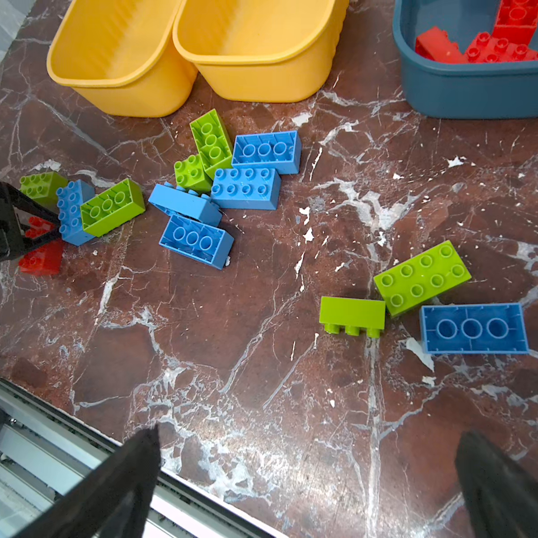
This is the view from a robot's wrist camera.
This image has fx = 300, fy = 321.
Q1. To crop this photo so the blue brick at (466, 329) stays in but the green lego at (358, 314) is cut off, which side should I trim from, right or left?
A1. left

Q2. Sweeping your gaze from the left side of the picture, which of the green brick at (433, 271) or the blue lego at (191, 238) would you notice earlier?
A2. the blue lego

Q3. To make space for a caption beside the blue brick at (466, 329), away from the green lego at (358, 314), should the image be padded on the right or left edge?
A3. right

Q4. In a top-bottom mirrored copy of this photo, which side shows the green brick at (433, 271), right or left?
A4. right

